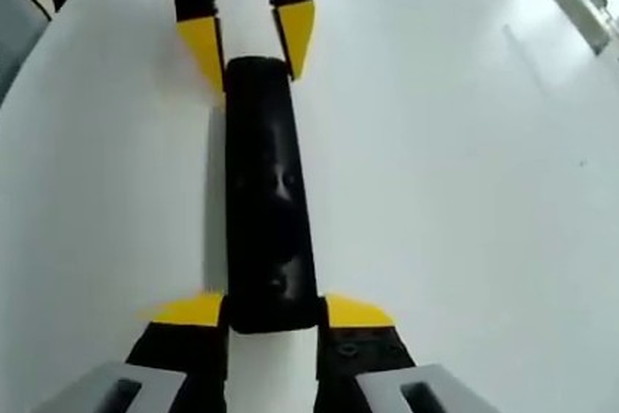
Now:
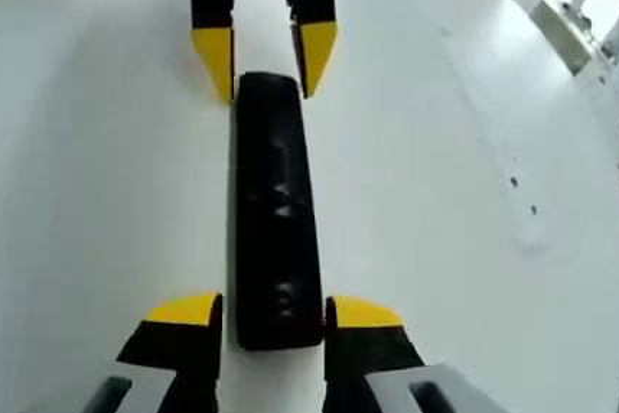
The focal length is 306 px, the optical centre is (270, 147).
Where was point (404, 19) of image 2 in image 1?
[498, 34]
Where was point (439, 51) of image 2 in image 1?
[524, 62]
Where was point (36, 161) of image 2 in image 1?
[321, 172]
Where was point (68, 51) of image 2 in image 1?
hidden
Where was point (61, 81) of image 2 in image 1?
[301, 92]
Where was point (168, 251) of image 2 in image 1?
[450, 226]
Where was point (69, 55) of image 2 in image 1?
hidden
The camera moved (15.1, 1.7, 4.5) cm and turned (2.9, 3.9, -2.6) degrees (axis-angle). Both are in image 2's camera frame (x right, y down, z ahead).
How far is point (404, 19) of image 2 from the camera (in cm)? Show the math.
In image 1: (498, 34)
Lens distortion: too large to triangulate
Estimated depth ≈ 30.4 cm
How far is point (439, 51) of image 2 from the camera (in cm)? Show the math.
In image 1: (524, 62)
Lens distortion: too large to triangulate
Estimated depth ≈ 28.2 cm
